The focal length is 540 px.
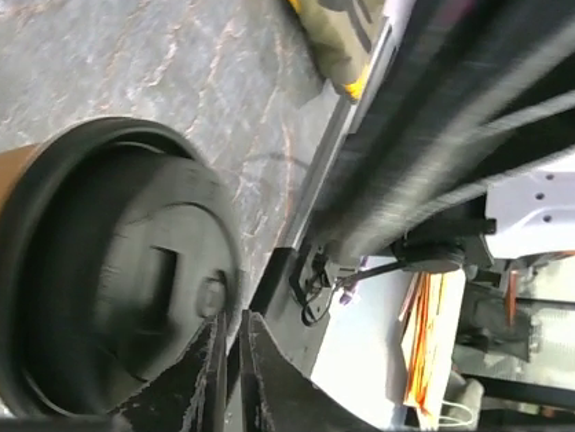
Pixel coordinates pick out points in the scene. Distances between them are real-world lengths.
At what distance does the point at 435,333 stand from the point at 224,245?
77.2cm

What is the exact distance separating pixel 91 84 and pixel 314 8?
0.22 metres

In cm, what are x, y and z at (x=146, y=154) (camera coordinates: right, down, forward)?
(-3.6, -1.5, 13.5)

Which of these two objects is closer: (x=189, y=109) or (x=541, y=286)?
(x=189, y=109)

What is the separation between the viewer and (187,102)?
0.32 metres

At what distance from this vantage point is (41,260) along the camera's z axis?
0.365ft

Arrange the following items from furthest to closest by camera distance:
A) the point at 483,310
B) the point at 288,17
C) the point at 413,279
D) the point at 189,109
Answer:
the point at 483,310 > the point at 413,279 > the point at 288,17 > the point at 189,109

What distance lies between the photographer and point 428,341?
2.736ft

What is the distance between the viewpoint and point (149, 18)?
0.29m

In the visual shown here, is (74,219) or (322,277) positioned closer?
(74,219)

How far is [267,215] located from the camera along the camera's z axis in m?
0.42

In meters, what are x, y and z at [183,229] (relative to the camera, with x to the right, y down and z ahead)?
(-0.027, 0.003, 0.141)

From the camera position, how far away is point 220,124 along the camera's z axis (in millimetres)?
357

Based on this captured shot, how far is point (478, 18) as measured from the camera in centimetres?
11.4

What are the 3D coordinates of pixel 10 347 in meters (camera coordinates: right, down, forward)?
(-0.059, 0.028, 0.108)

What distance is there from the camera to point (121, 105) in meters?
0.27

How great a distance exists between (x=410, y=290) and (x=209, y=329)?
2.414 feet

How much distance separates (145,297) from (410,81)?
7.8 centimetres

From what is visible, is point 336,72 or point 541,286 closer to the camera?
point 336,72

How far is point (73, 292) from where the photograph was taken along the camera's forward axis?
0.362 feet

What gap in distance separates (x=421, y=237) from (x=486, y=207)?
57mm

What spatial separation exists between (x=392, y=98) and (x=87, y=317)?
8.1cm

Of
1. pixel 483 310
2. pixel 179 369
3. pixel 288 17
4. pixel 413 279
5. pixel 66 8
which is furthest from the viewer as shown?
pixel 483 310
